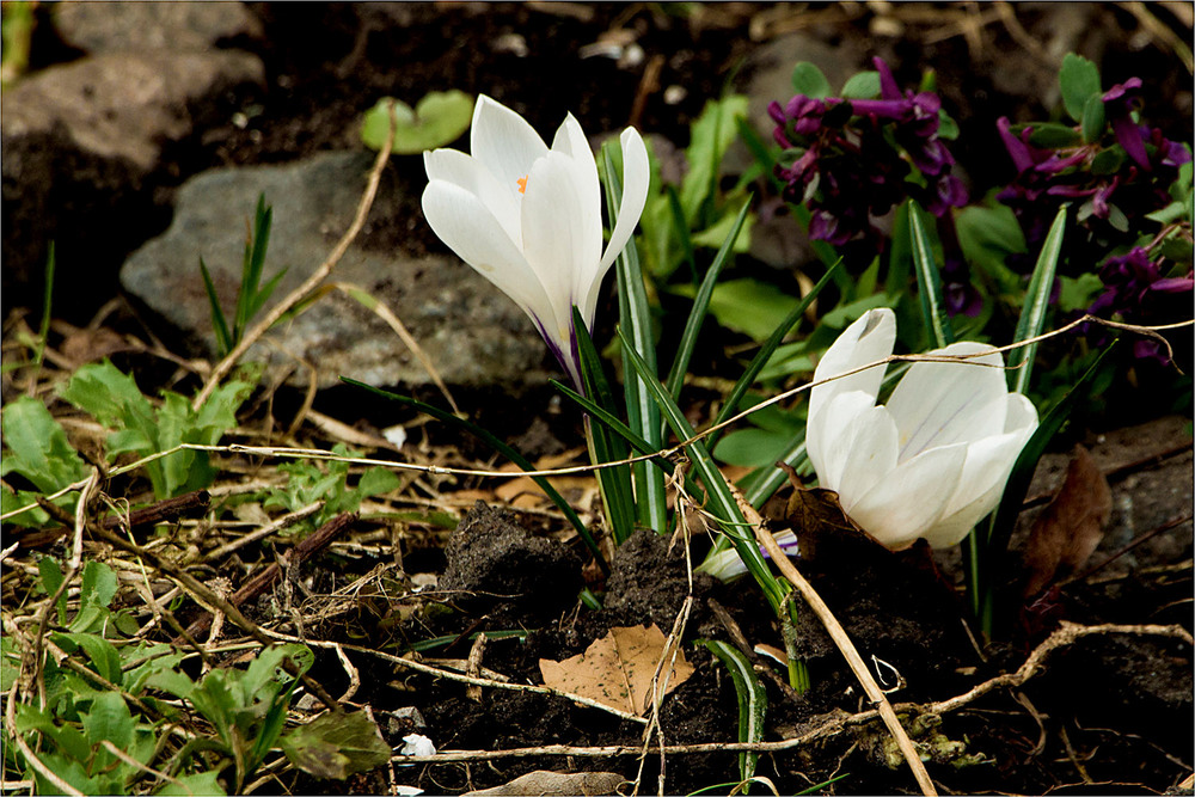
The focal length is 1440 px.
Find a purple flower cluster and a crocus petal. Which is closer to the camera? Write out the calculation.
Purple flower cluster: pixel (865, 158), depth ≈ 35.7 cm
Crocus petal: pixel (556, 233), depth ≈ 30.5 cm
Depths: 30.5 < 35.7
Answer: crocus petal
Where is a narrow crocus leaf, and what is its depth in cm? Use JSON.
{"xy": [631, 382], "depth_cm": 35.4}
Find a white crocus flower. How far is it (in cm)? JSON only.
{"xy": [533, 216], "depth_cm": 30.3}
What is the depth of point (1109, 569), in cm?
37.7
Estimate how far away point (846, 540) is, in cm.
31.5
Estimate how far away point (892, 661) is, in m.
0.324
